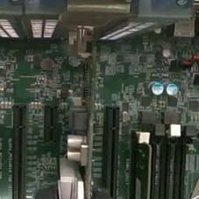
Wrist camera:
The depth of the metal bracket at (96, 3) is 12.5 cm.
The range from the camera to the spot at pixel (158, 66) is 24.5 cm.
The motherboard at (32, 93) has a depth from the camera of 23.2 cm.
